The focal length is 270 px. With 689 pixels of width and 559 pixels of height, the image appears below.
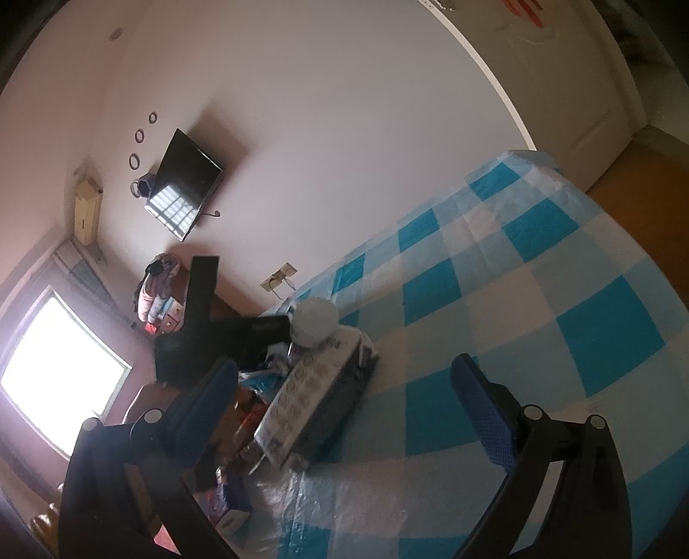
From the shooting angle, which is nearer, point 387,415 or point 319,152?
point 387,415

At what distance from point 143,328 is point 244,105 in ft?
8.01

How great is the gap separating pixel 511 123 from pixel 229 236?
5.871ft

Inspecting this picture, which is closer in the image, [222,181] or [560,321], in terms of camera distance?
[560,321]

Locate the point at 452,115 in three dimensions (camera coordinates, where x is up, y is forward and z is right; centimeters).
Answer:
(77.6, 96.9, 48.5)

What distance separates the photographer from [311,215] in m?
1.46

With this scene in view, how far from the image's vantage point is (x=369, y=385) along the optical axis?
0.669 feet

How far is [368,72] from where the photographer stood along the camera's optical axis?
0.90 metres

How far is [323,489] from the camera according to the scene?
0.513 ft

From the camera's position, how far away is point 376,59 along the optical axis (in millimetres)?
852

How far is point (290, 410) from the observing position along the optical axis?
188mm

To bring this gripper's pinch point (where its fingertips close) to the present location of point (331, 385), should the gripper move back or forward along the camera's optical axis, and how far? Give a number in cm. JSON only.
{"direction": "forward", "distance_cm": 5.5}

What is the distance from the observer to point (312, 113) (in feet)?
3.51

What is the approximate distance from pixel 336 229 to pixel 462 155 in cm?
80.2

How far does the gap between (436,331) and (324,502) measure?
0.518 ft

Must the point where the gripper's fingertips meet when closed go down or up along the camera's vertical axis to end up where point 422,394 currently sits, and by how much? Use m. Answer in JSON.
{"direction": "down", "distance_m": 0.038}

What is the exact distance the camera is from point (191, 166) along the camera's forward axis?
121.6cm

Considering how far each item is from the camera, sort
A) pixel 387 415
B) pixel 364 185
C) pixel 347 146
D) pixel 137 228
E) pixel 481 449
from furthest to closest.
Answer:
pixel 137 228 > pixel 364 185 > pixel 347 146 > pixel 387 415 > pixel 481 449

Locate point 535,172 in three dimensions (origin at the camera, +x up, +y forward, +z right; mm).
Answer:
(116, 204, 194)

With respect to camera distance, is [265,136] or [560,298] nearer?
[560,298]

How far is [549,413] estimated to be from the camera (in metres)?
0.09

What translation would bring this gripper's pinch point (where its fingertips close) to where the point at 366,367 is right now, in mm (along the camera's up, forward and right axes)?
(-30, 79, 14)

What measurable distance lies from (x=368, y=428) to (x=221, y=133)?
5.040 feet

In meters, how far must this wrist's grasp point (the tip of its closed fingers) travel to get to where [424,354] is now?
0.08

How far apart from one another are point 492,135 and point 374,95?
588mm

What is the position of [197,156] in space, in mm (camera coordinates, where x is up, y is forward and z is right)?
(710, 1170, -831)

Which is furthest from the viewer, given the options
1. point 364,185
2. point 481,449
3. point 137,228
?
point 137,228
